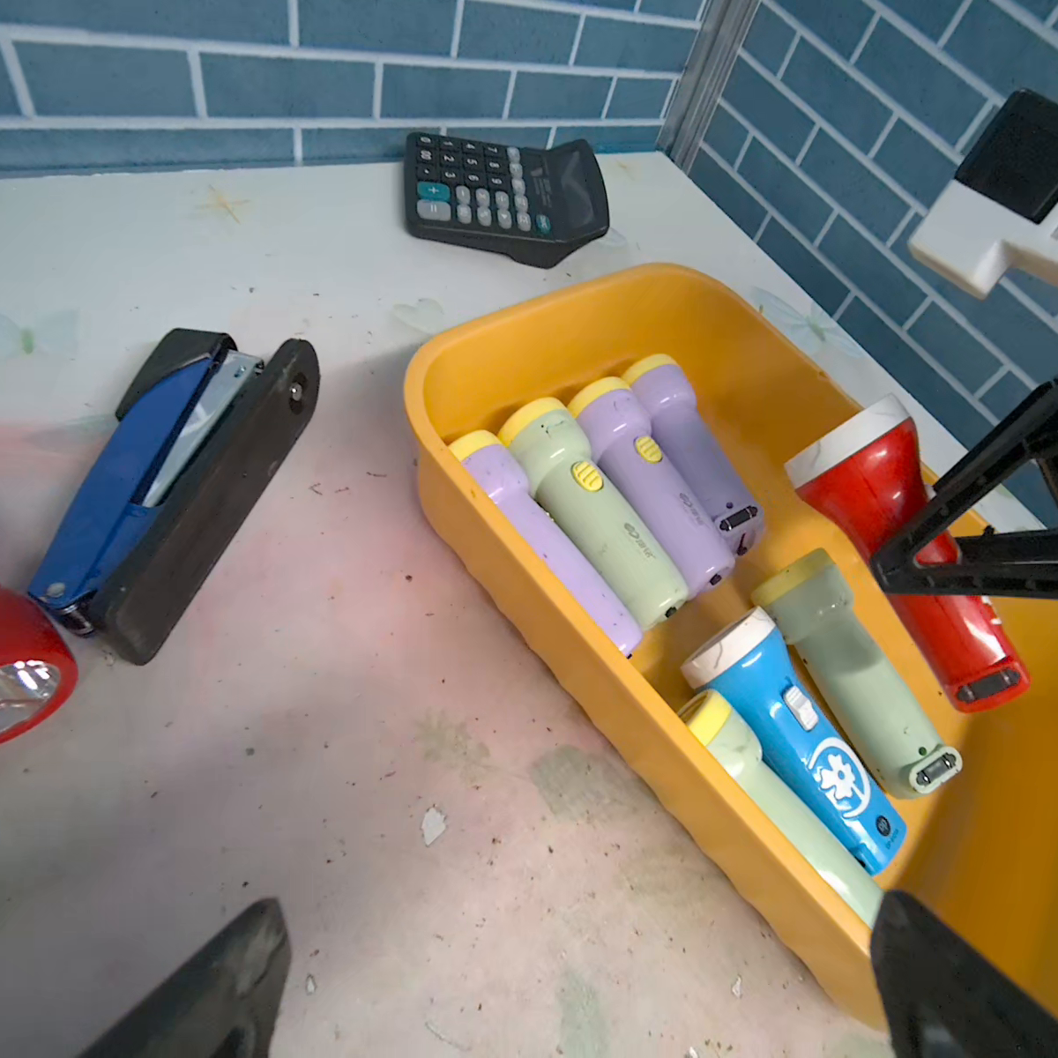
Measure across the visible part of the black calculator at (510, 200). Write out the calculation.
Actual size ≈ 14.6 cm
Opposite edges: (405, 195), (607, 206)
Size in the image = √((607 - 405)² + (206 - 195)²) = 202 px
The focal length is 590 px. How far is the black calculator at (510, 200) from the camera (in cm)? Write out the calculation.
Depth = focal length · actual size / size in the image = 590 · 14.6 / 202 = 42.6 cm
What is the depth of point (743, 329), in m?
0.373
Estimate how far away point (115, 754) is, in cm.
21.1
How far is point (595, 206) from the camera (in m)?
0.441
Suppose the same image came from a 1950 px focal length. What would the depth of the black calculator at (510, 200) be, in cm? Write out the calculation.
Depth = focal length · actual size / size in the image = 1950 · 14.6 / 202 = 140.9 cm
